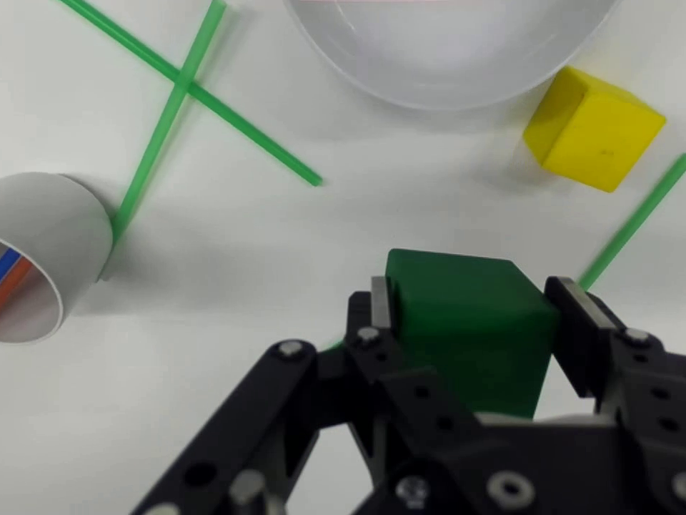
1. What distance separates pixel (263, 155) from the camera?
About 34.3 cm.
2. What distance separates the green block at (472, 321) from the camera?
About 14.8 cm.
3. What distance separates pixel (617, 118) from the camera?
About 25.8 cm.
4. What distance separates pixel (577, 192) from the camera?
About 33.9 cm.
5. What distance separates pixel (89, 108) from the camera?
About 33.3 cm.
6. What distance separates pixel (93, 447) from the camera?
About 55.0 cm.
